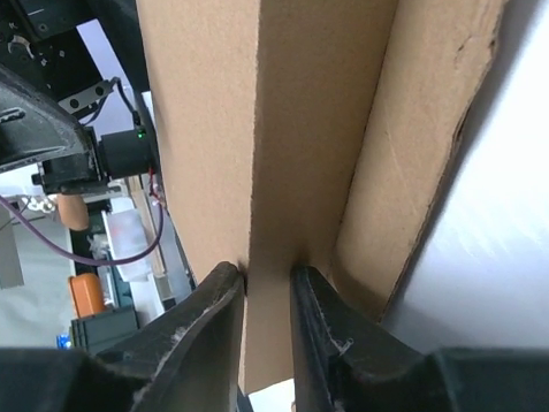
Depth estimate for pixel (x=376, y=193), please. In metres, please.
0.122 metres from the camera.
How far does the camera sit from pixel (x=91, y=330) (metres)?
2.388 metres or so.
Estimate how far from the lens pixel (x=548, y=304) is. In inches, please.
Maybe 3.0 inches.
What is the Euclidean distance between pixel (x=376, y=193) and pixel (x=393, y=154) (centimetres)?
Somewhere around 1.4 centimetres.
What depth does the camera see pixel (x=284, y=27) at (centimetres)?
Close to 9.3 centimetres.
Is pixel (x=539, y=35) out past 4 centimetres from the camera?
yes
